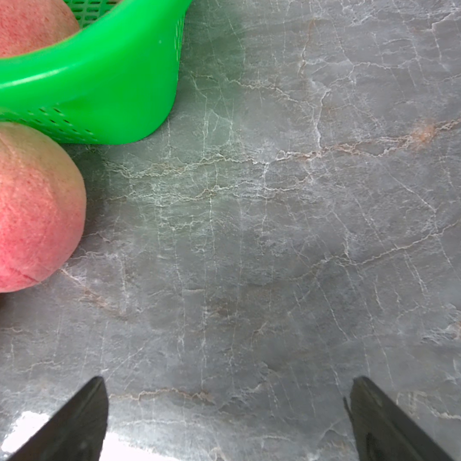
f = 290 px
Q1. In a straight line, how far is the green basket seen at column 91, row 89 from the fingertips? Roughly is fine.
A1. around 0.10 metres

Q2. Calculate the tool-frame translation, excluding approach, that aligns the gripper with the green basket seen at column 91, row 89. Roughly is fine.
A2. 0.04 metres to the left, 0.08 metres up

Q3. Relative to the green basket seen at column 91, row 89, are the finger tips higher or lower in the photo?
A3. lower

